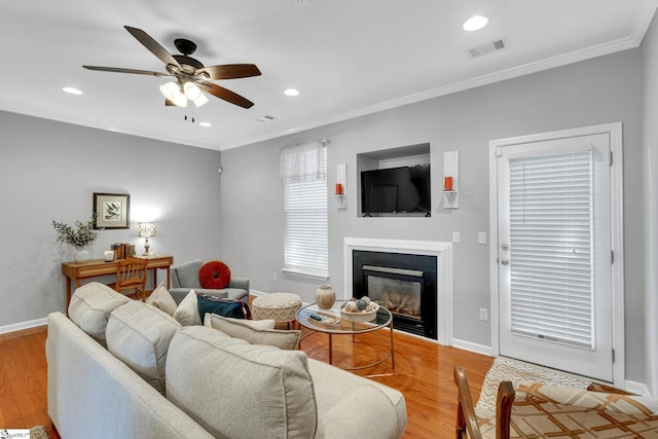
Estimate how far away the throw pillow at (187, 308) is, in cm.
170.7
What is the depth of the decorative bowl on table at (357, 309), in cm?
259.2
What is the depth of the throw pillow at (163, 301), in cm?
193.6
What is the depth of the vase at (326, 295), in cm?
283.0
